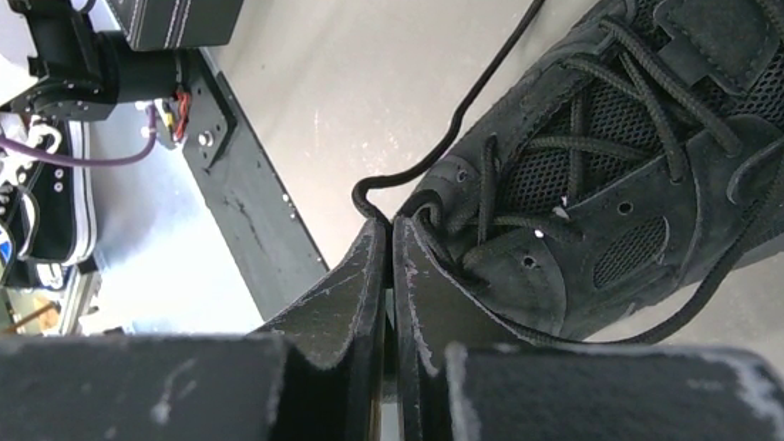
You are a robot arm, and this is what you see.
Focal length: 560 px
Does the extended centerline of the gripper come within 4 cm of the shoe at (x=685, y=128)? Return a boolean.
False
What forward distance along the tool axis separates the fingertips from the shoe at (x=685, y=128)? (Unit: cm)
1.8 cm.
